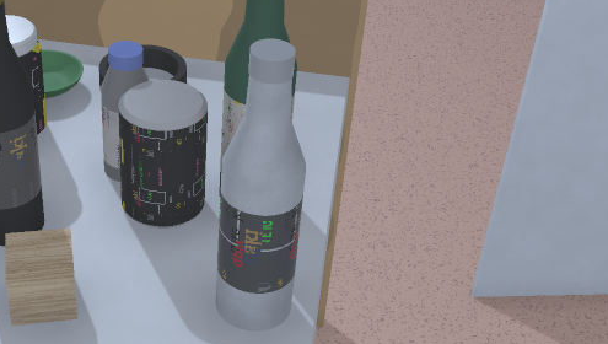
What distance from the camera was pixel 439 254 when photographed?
198.5cm

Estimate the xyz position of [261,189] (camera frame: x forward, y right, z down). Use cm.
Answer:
(66.6, -2.9, 1.2)

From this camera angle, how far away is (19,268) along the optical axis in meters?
0.707

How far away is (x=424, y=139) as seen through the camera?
7.582 feet

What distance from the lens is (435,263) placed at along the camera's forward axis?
1963 mm

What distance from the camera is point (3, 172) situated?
0.753 meters

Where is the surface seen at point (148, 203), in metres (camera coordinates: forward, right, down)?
(0.814, -0.132, 0.027)

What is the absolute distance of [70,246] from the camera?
0.731 meters

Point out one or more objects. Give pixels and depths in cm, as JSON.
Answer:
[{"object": "bottle", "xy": [261, 198], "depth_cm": 67.0}]

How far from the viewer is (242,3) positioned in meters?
1.419

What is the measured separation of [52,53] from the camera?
1.016 m

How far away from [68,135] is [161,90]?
0.169 meters
